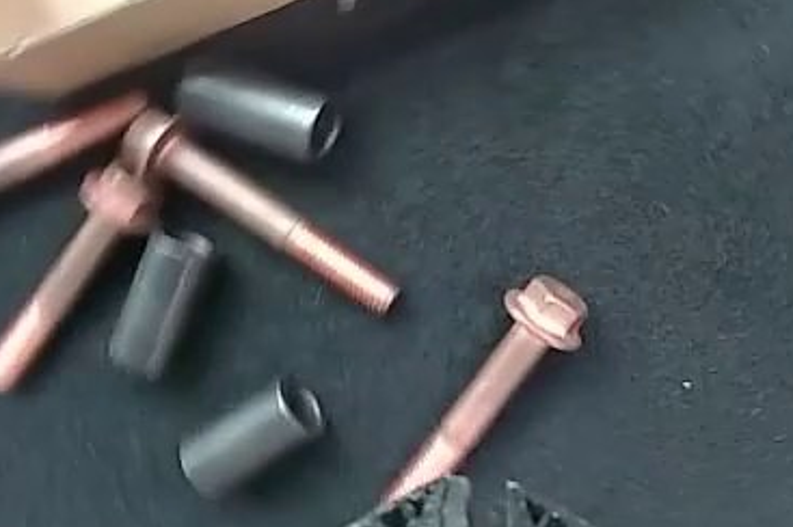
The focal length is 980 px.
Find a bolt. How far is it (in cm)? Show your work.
Position in the image: (152, 147)
Opposite edges: (127, 130), (398, 287)
Span in pixels = sqrt((398 - 127)**2 + (287 - 130)**2) = 313 px
True span ~ 7.4 cm
Depth = focal length * true span / span in pixels = 980 * 7.4 / 313 = 23.2 cm
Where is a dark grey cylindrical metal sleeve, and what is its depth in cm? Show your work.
Position in the image: (281, 417)
Opposite edges: (186, 477), (315, 398)
Span in pixels = sqrt((315 - 186)**2 + (477 - 398)**2) = 151 px
True span ~ 3.7 cm
Depth = focal length * true span / span in pixels = 980 * 3.7 / 151 = 24.0 cm
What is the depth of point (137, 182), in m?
0.236
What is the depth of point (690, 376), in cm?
22.8
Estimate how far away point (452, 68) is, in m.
0.233
